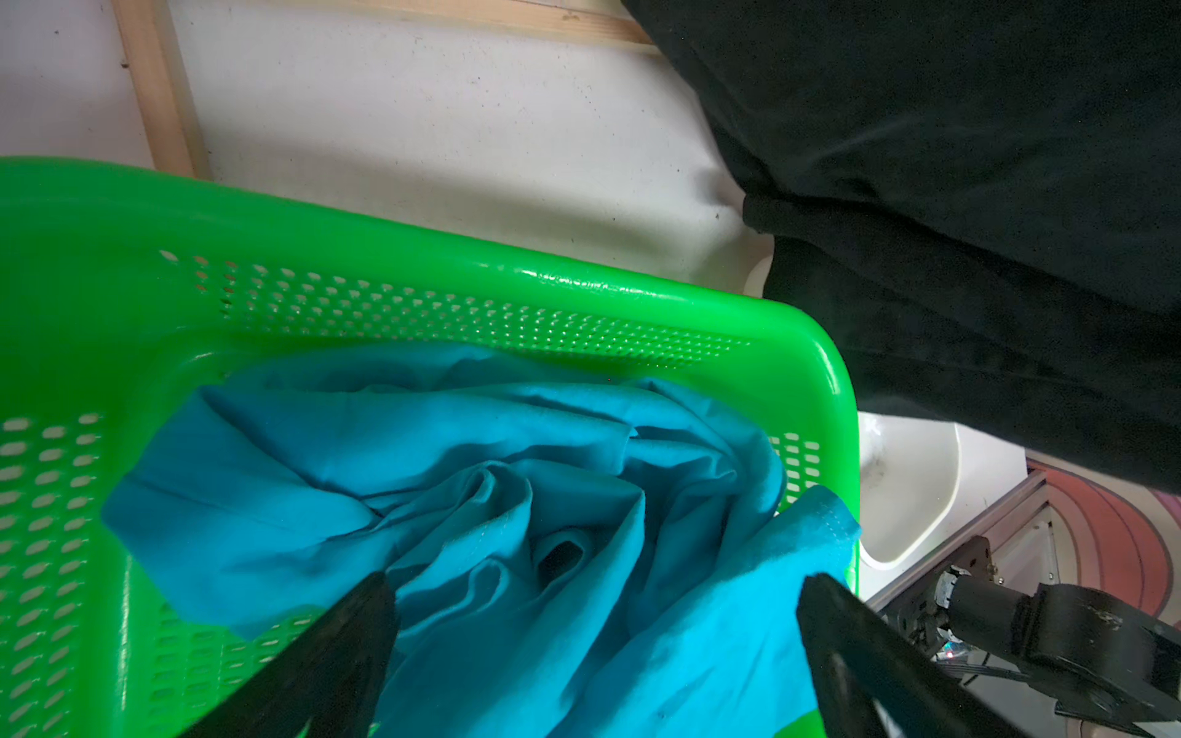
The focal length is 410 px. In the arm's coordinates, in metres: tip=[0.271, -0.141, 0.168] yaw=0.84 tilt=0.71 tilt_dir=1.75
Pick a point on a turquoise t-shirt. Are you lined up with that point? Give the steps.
Turquoise t-shirt: pixel (446, 480)
Going straight down, the gripper lands at: (510, 520)
Gap right in the picture ≈ -0.020 m
Gap up in the picture ≈ 0.012 m
Picture right, in the arm's axes = (cos(yaw), sin(yaw)) = (cos(0.84), sin(0.84)) = (0.667, 0.745)
Picture up, in the arm's axes = (-sin(yaw), cos(yaw)) = (-0.745, 0.667)
Move = gap right * picture right + gap up * picture up = -0.020 * (0.667, 0.745) + 0.012 * (-0.745, 0.667) = (-0.022, -0.007) m
Target = tip + move = (0.271, -0.141) + (-0.022, -0.007) = (0.249, -0.148) m
Length of the move = sqrt((-0.022)^2 + (-0.007)^2) = 0.023 m
Lined up (within 0.02 m)? 0.023 >= 0.02, so no
